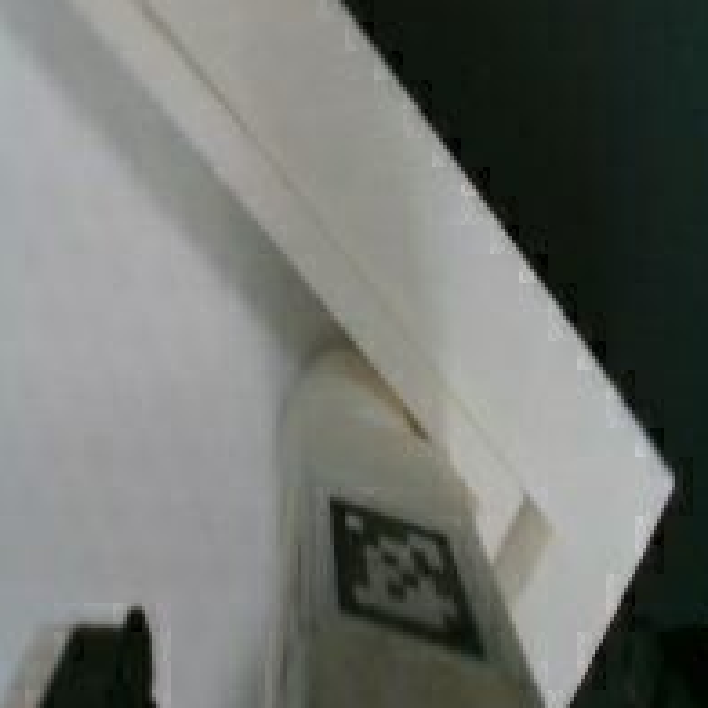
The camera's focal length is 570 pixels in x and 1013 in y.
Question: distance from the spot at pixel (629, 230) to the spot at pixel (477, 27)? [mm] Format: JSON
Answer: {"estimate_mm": 49}

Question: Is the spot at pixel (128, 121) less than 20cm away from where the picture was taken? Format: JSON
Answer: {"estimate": true}

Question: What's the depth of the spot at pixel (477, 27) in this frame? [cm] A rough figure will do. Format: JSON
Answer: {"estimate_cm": 13}

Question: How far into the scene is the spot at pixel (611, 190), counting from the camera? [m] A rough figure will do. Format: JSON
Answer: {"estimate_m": 0.14}

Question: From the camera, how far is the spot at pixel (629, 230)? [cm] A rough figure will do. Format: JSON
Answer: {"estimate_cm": 14}

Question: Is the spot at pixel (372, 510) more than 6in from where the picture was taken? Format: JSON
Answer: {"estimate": false}

